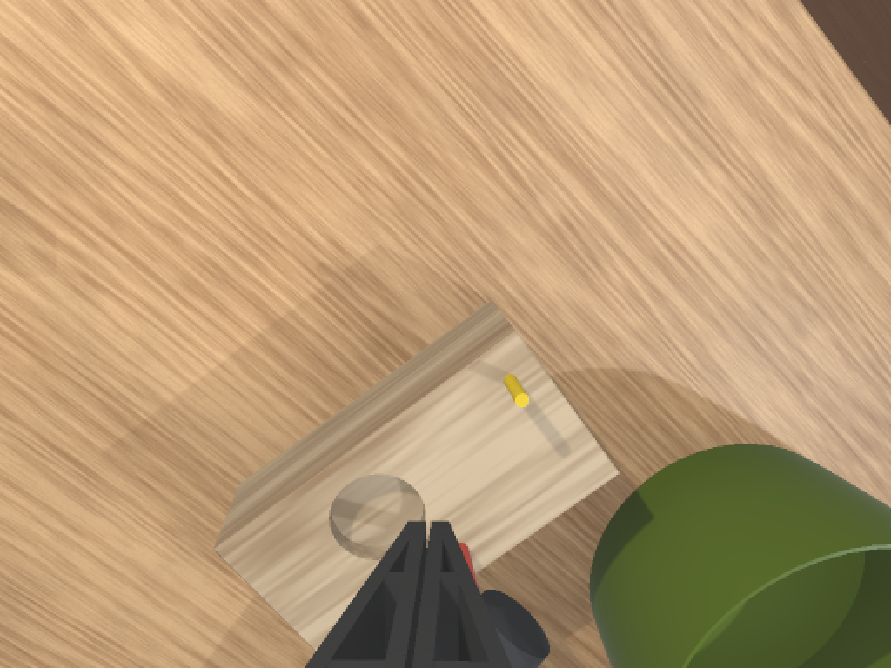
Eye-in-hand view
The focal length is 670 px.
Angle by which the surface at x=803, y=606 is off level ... 0 degrees
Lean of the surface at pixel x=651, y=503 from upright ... 4 degrees
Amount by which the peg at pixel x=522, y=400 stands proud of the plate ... 1.7 cm
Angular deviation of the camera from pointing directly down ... 17 degrees
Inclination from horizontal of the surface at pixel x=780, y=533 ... 89 degrees
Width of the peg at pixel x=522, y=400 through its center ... 0.4 cm
